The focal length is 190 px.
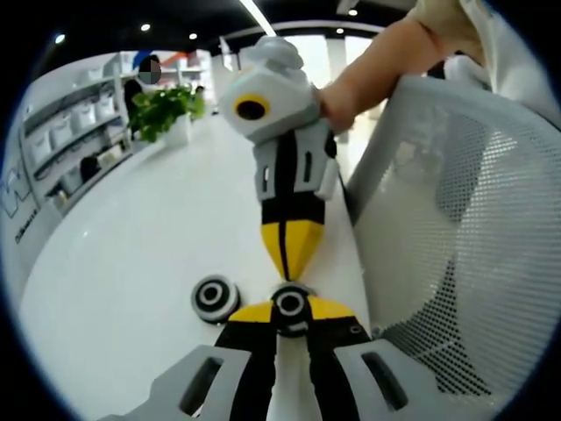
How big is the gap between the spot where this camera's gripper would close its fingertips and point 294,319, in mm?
14

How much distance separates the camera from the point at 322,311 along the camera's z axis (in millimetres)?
92

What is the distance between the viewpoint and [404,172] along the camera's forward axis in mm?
174

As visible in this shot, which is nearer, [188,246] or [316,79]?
[188,246]

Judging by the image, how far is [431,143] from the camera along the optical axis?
0.13m

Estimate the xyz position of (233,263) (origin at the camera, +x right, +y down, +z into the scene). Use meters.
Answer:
(-0.055, 0.049, 0.182)

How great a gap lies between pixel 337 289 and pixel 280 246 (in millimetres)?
62

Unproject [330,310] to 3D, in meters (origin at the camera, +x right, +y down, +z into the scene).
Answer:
(0.024, 0.052, 0.093)

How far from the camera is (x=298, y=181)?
0.14 metres

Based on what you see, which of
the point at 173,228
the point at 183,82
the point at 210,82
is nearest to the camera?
the point at 173,228

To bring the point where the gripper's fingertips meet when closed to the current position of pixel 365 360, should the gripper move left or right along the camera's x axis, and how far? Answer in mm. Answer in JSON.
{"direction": "right", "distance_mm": 26}

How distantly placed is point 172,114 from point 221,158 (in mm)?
396

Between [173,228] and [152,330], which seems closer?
[152,330]

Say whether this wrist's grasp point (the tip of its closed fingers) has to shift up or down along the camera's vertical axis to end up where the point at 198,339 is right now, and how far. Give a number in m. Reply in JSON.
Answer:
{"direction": "down", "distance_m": 0.045}

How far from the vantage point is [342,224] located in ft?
0.69

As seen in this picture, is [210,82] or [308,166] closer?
[308,166]

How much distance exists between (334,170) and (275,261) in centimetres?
8.5

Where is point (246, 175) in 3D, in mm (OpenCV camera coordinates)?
(-74, -74, 333)

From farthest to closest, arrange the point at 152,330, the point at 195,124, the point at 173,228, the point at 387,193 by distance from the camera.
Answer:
1. the point at 195,124
2. the point at 173,228
3. the point at 387,193
4. the point at 152,330

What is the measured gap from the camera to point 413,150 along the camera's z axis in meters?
0.16

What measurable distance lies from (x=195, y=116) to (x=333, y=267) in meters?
0.86

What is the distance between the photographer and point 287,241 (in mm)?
141

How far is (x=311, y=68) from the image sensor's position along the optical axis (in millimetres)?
3717

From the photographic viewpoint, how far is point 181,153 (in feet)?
1.84

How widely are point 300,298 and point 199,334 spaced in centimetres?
9.3

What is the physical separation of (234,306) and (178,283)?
8.0cm

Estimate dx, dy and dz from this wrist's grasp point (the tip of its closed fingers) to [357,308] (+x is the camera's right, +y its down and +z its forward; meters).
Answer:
(0.054, 0.017, 0.016)
